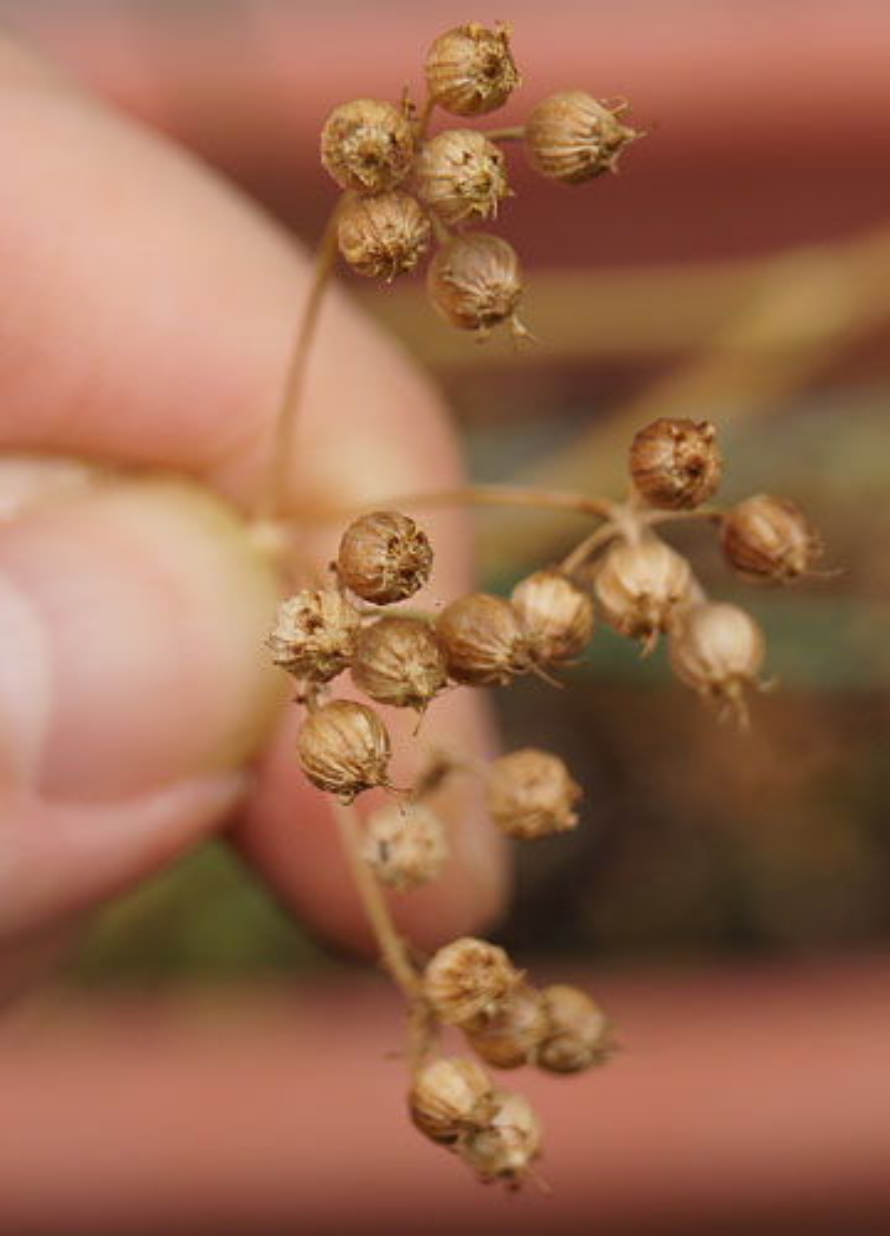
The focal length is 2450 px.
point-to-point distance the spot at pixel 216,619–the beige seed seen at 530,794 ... 3 centimetres.
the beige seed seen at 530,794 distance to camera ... 10 centimetres.
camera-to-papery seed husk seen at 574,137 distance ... 9 centimetres.
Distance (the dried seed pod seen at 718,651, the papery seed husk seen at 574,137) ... 2 centimetres.
